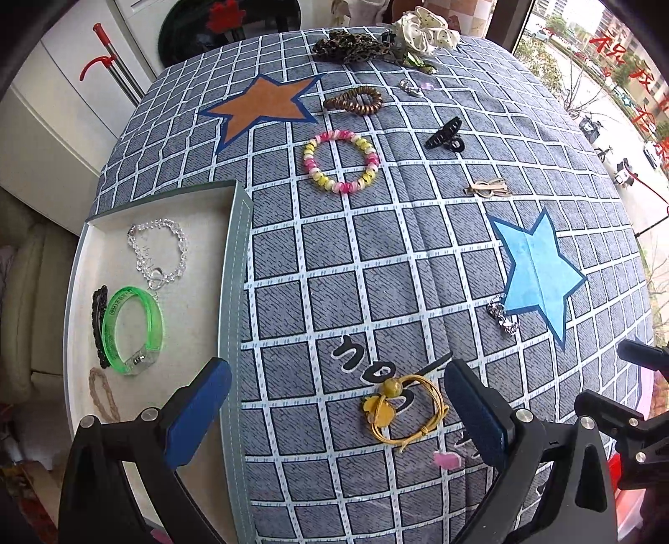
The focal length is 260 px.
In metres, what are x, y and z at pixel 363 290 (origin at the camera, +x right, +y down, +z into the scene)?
(0.018, 0.003, 0.178)

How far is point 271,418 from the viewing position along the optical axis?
0.521 feet

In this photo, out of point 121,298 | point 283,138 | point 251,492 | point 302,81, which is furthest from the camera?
point 302,81

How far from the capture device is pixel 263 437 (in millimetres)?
155

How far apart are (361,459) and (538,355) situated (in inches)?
6.36

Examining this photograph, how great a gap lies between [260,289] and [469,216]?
0.177 metres

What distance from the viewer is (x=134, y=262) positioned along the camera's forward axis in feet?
0.620

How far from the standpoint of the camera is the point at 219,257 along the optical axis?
18.5 cm

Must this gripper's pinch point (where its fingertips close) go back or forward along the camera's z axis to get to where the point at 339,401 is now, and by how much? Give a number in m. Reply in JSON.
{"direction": "forward", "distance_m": 0.030}

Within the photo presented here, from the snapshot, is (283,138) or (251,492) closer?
(251,492)

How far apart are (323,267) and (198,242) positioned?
10.7cm

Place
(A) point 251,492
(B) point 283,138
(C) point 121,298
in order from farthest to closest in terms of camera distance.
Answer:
1. (B) point 283,138
2. (C) point 121,298
3. (A) point 251,492

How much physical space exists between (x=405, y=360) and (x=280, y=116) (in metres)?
0.259

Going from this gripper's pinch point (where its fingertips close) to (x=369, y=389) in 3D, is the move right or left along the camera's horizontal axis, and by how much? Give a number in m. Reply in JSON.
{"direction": "right", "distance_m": 0.022}

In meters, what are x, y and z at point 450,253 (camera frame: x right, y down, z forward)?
(0.085, -0.024, 0.182)

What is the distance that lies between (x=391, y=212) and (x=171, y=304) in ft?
0.625

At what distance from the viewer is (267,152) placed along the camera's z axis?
0.696 feet

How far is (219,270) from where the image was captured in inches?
7.16

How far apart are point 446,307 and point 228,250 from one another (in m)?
0.153

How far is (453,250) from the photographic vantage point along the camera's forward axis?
18.2 centimetres

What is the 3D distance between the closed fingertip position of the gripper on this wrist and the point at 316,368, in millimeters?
43

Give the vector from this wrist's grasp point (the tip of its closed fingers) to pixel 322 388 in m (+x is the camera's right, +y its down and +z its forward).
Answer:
(-0.010, 0.034, 0.032)

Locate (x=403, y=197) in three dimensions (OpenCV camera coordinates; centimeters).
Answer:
(5.3, -7.1, 19.4)

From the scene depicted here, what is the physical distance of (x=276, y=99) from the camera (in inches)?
9.21

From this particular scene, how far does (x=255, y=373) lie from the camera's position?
167 millimetres

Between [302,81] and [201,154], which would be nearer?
[201,154]

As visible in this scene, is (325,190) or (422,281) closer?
(422,281)
